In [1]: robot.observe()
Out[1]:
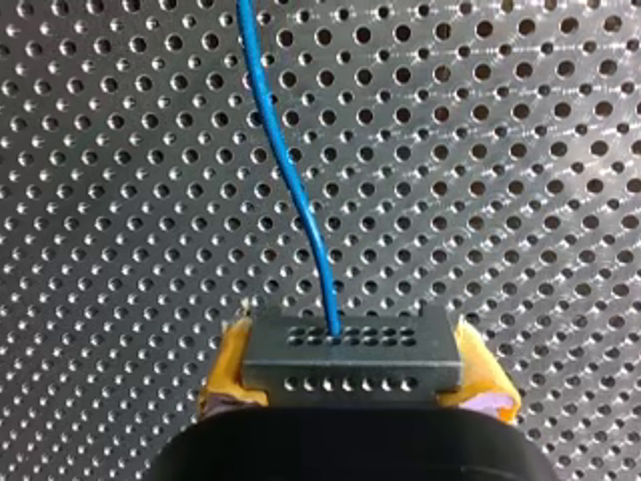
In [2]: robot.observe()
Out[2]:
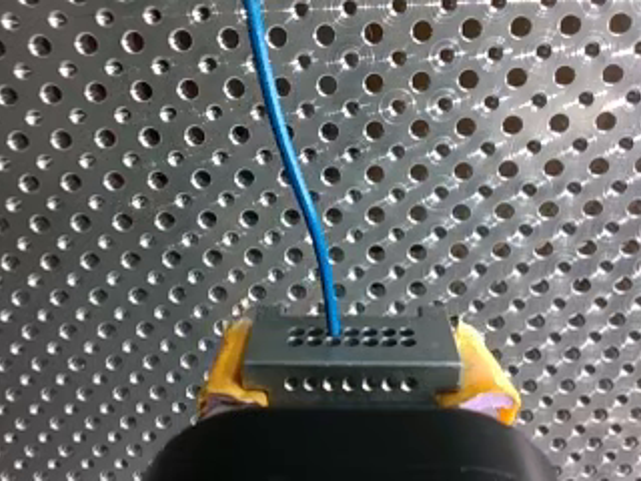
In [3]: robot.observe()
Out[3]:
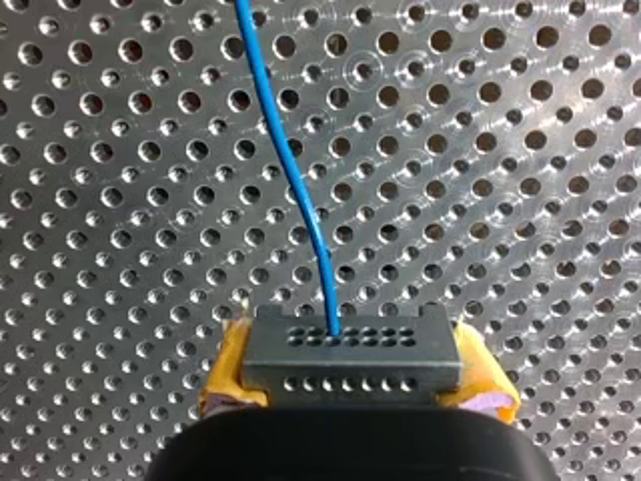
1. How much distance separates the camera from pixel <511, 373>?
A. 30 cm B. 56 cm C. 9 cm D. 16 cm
A
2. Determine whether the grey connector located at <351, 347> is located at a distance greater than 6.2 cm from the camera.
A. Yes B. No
A
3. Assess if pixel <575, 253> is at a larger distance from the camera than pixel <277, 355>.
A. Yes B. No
A
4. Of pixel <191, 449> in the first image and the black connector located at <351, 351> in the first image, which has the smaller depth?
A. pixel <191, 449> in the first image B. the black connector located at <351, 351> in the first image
A
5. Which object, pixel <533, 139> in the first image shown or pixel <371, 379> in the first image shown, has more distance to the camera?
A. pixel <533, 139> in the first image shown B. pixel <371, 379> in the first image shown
A
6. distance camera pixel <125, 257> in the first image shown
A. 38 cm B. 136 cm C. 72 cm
A
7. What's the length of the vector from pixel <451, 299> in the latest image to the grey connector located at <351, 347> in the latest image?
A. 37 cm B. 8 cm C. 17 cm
C
